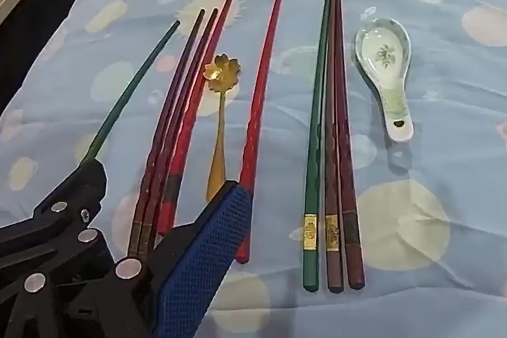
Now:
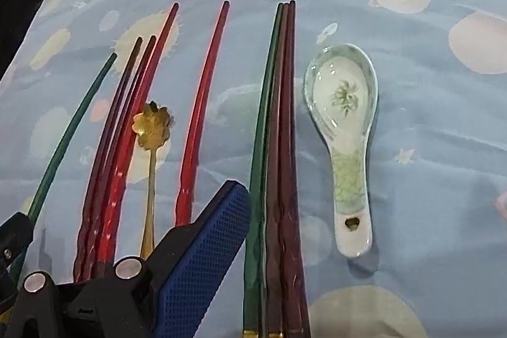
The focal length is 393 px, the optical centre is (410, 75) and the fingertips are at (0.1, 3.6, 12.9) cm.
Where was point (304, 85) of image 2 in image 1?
[354, 46]
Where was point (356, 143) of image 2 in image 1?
[396, 83]
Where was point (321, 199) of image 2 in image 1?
[368, 123]
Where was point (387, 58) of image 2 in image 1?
[417, 32]
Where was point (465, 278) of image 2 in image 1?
[476, 177]
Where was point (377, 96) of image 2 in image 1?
[410, 56]
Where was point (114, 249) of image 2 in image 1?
[185, 163]
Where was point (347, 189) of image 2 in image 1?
[393, 106]
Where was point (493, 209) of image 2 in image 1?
[495, 133]
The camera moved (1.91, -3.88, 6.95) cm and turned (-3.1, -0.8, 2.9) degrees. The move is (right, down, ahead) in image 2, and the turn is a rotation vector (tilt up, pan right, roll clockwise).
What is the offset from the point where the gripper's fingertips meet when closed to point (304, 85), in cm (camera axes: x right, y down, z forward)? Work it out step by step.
Match in image 1: (354, 46)
Lens distortion: small
Without the rotation = (354, 46) rotated by (3.1, 0.8, -2.9) degrees = (357, 27)
Parallax in y = 27 - 85 = -58 px
Pixels from centre = 27 - 75 = -48 px
Depth = (focal length * move down - pixels from centre * move ahead) / parallax = (393 * (-3.88) - (-48) * 6.95) / (-58) = (-1524.84 - (-333.6)) / (-58) = -1191.24 / (-58) = 20.5 cm
Right of the camera ~ -5.7 cm
Down from the camera ~ 0.5 cm
Offset = (right, down, depth) - fingertips = (-5.7, 0.5, 20.5) - (0.1, 3.6, 12.9) = (-5.8, -3.1, 7.6) cm
Between the fingers? no
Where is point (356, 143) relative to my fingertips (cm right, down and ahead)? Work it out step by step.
Match in image 1: (396, 83)
Lens distortion: small
Without the rotation = (396, 83) rotated by (3.1, 0.8, -2.9) degrees = (401, 62)
Parallax in y = 62 - 143 = -81 px
Pixels from centre = 62 - 75 = -13 px
Depth = (focal length * move down - pixels from centre * move ahead) / parallax = (393 * (-3.88) - (-13) * 6.95) / (-81) = (-1524.84 - (-90.35)) / (-81) = -1434.49 / (-81) = 17.7 cm
Right of the camera = (x - centre x) * depth / focal length = (356 - 410) * 17.7 / 393 = -2.4 cm
Down from the camera = (y - centre y) * depth / focal length = (143 - 75) * 17.7 / 393 = 3.1 cm
Offset = (right, down, depth) - fingertips = (-2.4, 3.1, 17.7) - (0.1, 3.6, 12.9) = (-2.5, -0.5, 4.8) cm
Between the fingers? no
